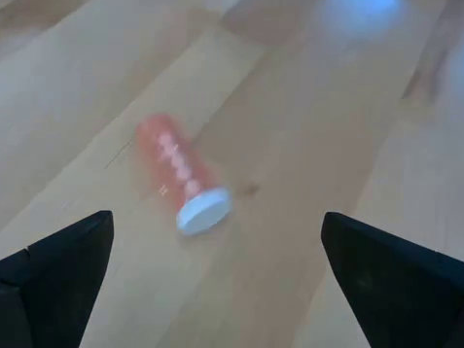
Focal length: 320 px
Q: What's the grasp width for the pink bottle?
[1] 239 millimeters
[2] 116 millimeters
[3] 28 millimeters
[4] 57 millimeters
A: 3
